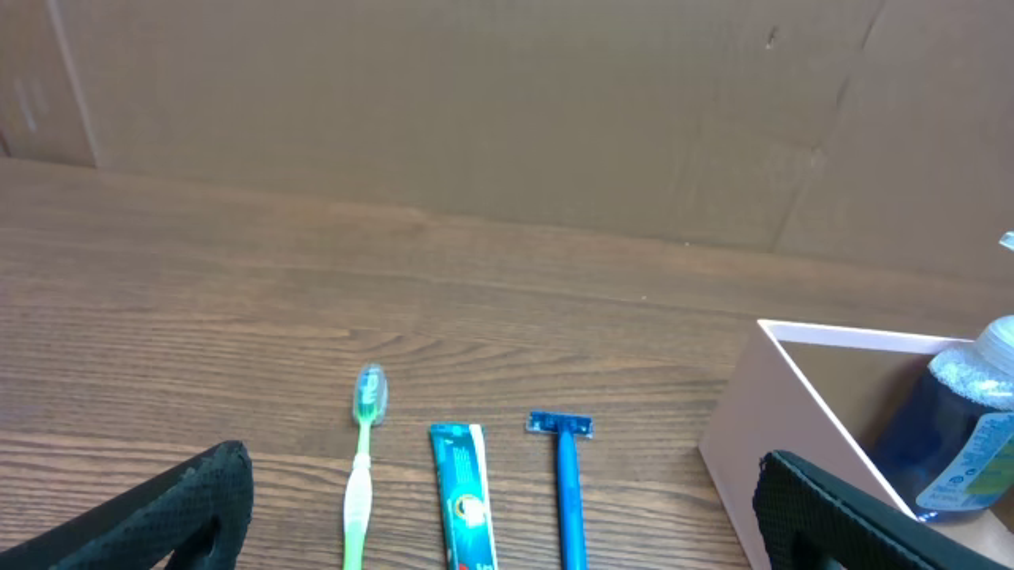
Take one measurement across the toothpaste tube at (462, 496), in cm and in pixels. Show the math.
Physical span ≈ 2.4 cm
Edges: (441, 499), (488, 494)
Span in the image = √((488 − 441)² + (499 − 494)²) = 47 px
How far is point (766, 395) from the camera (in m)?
0.270
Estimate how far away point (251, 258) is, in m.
0.462
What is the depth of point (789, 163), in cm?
58.7
